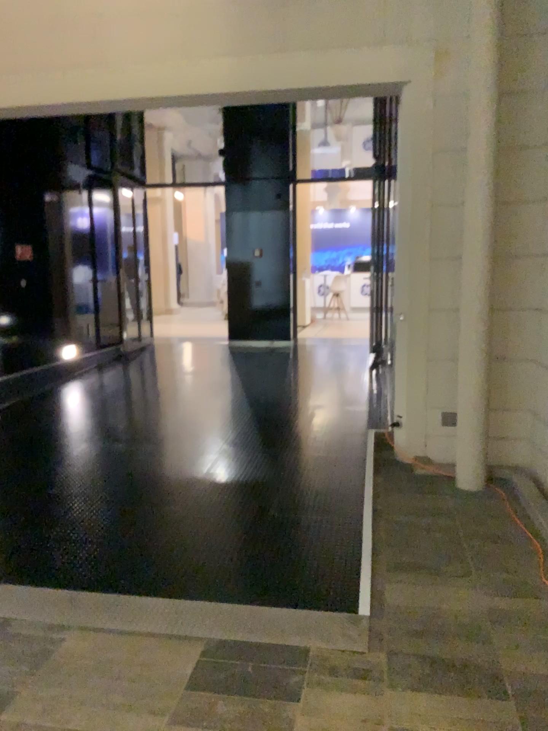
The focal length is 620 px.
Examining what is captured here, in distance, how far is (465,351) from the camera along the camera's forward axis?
4.29 m

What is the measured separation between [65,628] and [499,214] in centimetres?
403

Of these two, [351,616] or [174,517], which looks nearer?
[351,616]

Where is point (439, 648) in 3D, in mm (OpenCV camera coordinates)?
(698, 1216, 2576)

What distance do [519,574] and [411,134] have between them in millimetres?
3212

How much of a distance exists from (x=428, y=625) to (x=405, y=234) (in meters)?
3.04

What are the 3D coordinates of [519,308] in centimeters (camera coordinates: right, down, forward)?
(186, -37, 465)

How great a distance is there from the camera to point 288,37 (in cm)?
481

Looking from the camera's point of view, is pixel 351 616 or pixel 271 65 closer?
pixel 351 616

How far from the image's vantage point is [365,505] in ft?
13.1

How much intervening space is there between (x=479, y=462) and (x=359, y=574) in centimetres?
170

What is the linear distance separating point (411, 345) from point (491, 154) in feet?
5.07

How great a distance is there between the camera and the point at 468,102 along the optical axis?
412cm

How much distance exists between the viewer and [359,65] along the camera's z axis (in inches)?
184

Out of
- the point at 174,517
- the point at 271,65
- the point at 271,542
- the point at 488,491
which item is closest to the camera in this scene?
the point at 271,542

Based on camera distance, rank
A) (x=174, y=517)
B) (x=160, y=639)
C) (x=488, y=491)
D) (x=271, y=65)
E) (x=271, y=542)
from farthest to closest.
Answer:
(x=271, y=65)
(x=488, y=491)
(x=174, y=517)
(x=271, y=542)
(x=160, y=639)

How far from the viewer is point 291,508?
12.8 ft

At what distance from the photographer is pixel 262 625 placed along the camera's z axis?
2711mm

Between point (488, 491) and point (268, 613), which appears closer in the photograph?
point (268, 613)

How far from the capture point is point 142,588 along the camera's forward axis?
3053mm

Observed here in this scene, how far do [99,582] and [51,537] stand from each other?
0.66 m

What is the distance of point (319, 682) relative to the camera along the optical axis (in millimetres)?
2369

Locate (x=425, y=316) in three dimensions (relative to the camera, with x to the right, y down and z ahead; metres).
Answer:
(1.19, -0.32, 4.82)
